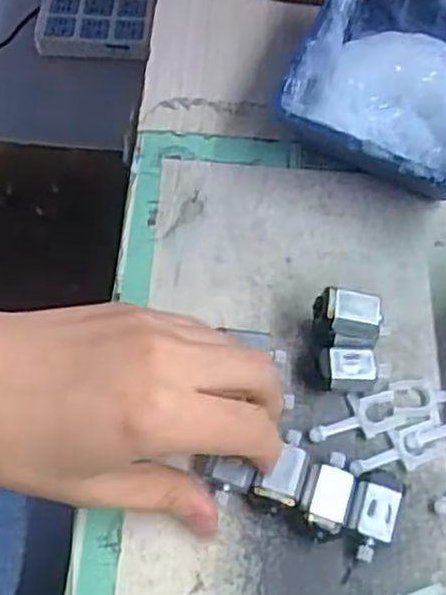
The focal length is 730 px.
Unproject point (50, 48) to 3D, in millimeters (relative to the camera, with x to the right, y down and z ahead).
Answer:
(-219, -316, 933)

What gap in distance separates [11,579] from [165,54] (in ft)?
0.91

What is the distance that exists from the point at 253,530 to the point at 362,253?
14.1 cm

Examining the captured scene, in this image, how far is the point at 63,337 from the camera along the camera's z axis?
0.25m

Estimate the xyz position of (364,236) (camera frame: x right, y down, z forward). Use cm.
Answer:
(7.0, -3.0, 36.0)

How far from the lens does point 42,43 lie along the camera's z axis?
93.0cm

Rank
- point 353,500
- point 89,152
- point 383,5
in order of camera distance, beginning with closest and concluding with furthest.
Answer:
point 353,500, point 383,5, point 89,152

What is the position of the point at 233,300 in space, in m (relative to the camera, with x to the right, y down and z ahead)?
(0.005, 0.001, 0.344)

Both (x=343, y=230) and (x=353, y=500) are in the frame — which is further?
(x=343, y=230)

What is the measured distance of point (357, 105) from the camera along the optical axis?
367 millimetres

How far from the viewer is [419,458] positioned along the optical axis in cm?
30.5

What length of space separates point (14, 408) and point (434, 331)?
7.59 inches

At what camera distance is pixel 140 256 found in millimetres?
353

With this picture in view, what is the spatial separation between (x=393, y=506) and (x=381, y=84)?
0.21 metres

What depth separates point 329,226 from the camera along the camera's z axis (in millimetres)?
363

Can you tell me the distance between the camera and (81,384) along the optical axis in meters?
0.24

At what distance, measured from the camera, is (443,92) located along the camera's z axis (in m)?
0.36

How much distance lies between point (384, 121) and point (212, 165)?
3.60 inches

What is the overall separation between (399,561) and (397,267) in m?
0.13

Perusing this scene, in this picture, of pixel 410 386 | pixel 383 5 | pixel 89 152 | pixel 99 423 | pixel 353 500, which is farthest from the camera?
pixel 89 152

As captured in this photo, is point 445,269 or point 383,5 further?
point 383,5

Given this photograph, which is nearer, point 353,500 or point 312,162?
point 353,500

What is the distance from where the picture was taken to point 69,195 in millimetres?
779
